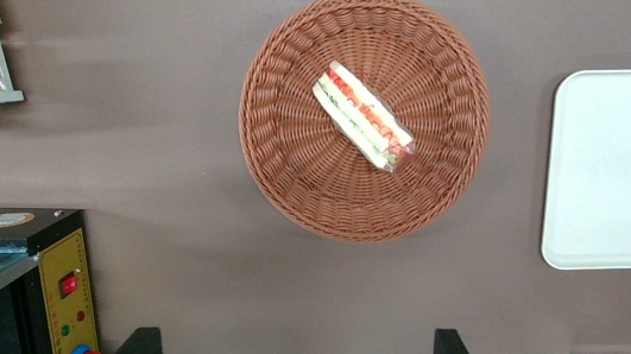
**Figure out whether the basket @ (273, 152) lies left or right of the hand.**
Hmm, left.

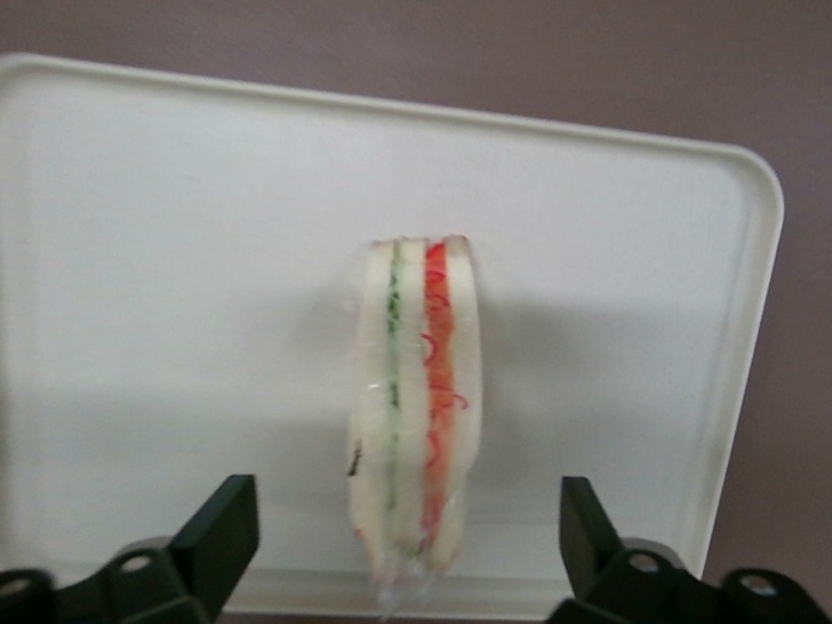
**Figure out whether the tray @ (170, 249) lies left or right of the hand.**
Hmm, left.

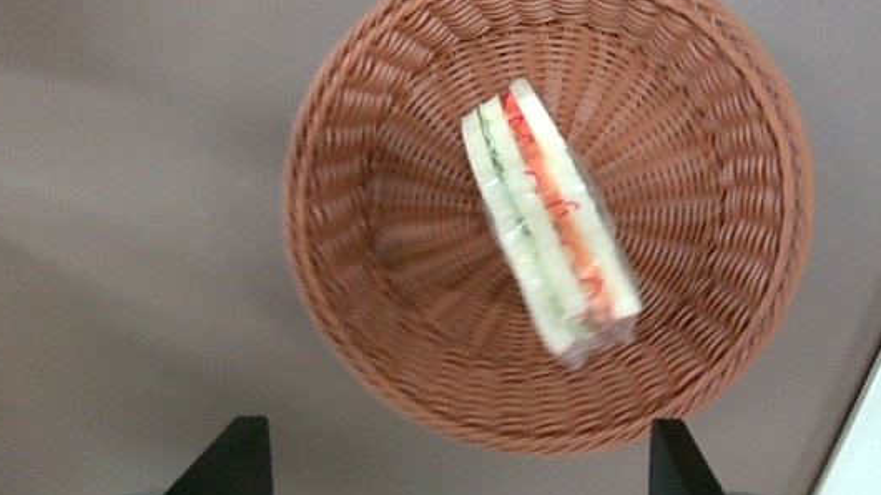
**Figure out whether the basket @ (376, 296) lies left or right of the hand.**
Hmm, left.

